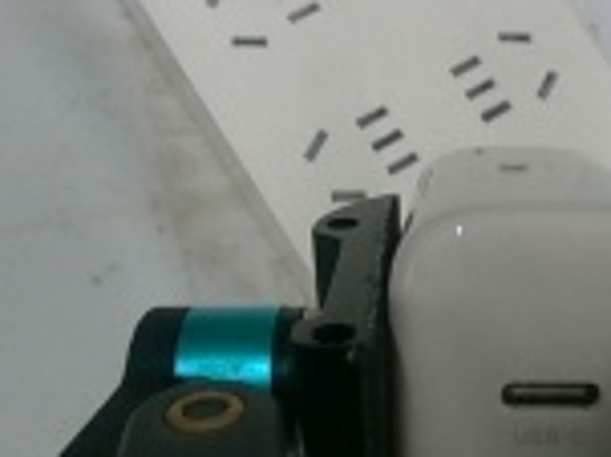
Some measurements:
I want to know how far the white USB charger block seen at (540, 422) is from the camera. Report lengths in inches. Round it.
about 3 inches
Checking: how far is the white plastic power strip seen at (386, 18) from my camera right now? Report lengths in inches. Round it.
about 8 inches
Find which of the point at (91, 139) and the point at (252, 414) lies farther from the camera.
the point at (91, 139)
What's the as-the-crow-flies distance from the point at (252, 414) to the white plastic power strip seen at (386, 18)? Report lengths in inches. Round it.
about 6 inches
The point at (580, 224) or the point at (50, 382), which one's closer?
the point at (580, 224)
For the point at (204, 341) and the point at (228, 82), which is farther from the camera?
the point at (228, 82)
Depth reading at the point at (447, 430)? Report lengths in inches. Round it.
about 3 inches
